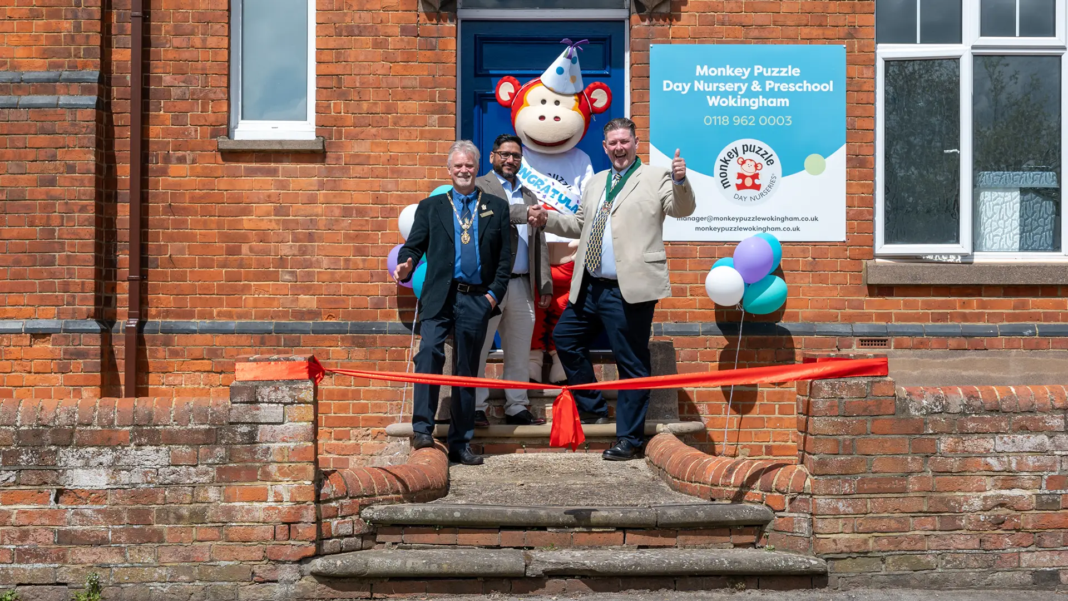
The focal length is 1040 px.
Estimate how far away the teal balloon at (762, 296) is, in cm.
739.8
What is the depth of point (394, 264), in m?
7.438
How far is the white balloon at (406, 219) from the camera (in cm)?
732.0
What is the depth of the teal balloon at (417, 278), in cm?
707.8
